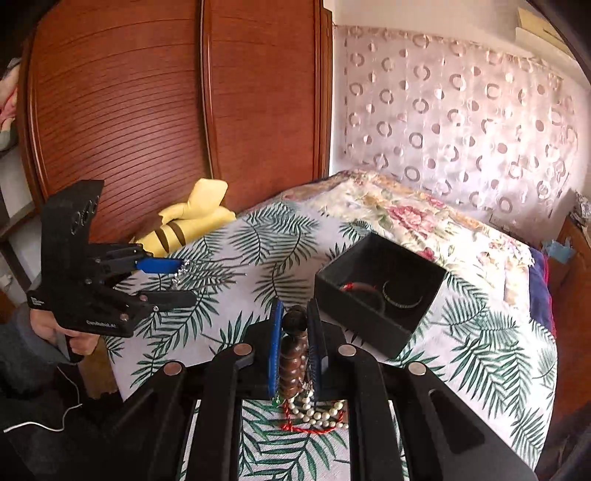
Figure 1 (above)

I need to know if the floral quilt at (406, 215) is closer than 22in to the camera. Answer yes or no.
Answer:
No.
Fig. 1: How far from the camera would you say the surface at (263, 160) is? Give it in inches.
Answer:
The surface at (263, 160) is at a depth of 42.6in.
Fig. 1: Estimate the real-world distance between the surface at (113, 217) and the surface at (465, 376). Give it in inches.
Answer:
The distance from the surface at (113, 217) to the surface at (465, 376) is 41.5in.
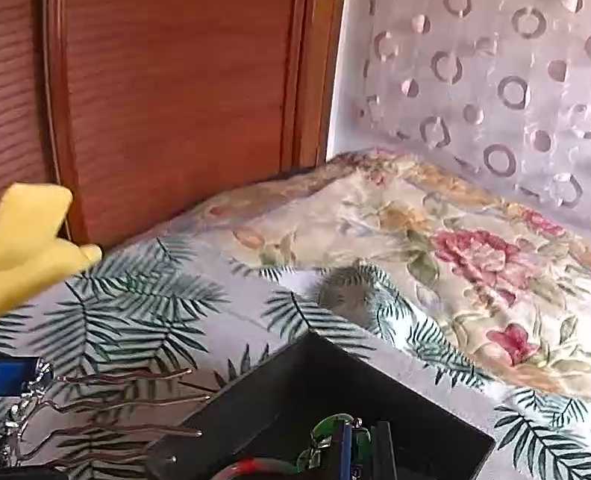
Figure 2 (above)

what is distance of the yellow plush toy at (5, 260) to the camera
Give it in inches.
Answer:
From the viewpoint of this photo, the yellow plush toy at (5, 260) is 23.1in away.
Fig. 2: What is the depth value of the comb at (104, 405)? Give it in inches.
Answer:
The comb at (104, 405) has a depth from the camera of 11.4in.
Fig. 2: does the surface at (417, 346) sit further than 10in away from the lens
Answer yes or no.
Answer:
Yes.
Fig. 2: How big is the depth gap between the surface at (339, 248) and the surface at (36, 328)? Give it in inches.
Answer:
Relative to the camera, the surface at (339, 248) is deeper than the surface at (36, 328) by 25.4in.
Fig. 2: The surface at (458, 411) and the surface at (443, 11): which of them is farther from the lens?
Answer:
Of the pair the surface at (458, 411) and the surface at (443, 11), the one farther out is the surface at (443, 11).
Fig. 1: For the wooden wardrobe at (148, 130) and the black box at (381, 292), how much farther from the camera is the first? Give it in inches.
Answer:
The range offset of the wooden wardrobe at (148, 130) beyond the black box at (381, 292) is 12.8in.
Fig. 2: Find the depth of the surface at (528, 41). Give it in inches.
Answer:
Looking through the camera, the surface at (528, 41) is about 64.7in away.
